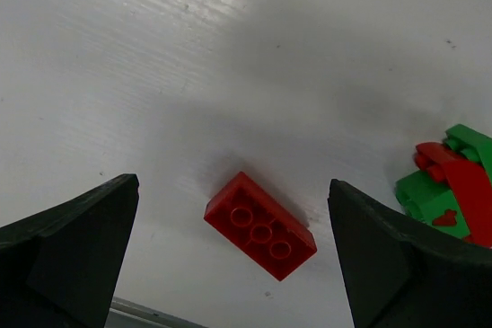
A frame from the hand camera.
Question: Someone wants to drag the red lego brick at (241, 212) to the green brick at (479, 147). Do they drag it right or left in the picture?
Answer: right

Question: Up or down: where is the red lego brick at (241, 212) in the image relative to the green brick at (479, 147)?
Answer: down

